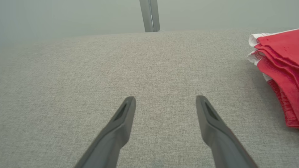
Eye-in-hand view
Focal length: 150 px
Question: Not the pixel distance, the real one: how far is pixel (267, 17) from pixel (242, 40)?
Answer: 0.375 m

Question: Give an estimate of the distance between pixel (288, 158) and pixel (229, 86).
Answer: 0.106 m

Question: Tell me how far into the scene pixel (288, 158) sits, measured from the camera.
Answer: 0.133 m

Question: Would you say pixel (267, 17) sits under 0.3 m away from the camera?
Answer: No

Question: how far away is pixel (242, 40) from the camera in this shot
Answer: 0.299 m

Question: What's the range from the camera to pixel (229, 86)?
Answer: 0.208 m

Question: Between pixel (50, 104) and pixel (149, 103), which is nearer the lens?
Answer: Pixel (149, 103)

